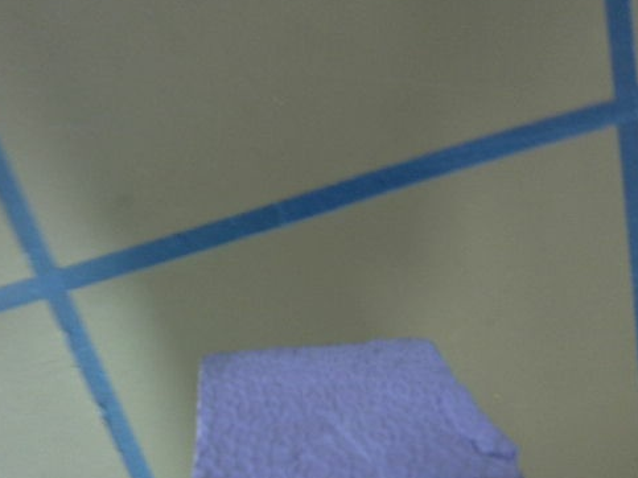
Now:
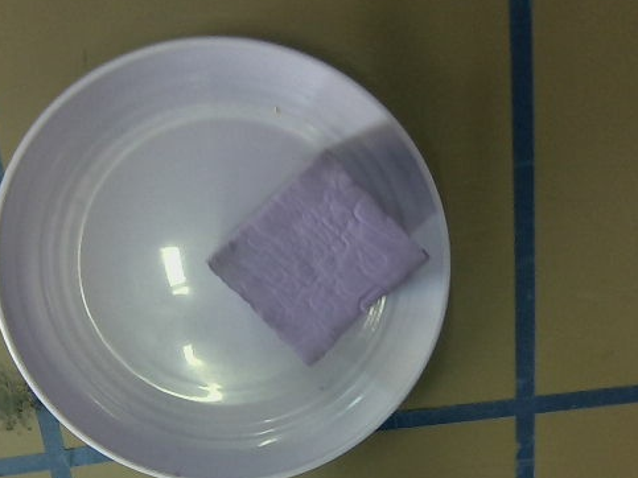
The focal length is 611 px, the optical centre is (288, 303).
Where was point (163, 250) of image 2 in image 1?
out of view
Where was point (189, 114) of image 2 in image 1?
out of view
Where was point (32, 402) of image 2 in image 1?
out of view
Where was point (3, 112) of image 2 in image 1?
out of view
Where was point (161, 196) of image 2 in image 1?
out of view
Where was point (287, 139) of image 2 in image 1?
out of view
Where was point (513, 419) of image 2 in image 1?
[43, 300]
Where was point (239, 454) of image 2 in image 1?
out of view
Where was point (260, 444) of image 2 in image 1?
out of view
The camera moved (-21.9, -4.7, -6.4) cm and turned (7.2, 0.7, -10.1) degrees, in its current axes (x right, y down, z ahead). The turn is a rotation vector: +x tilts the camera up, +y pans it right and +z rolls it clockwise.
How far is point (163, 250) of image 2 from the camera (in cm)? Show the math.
In image 1: out of view, so can't triangulate
Depth ≈ 28.2 cm
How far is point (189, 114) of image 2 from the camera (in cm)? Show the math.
In image 1: out of view, so can't triangulate
Depth ≈ 26.4 cm
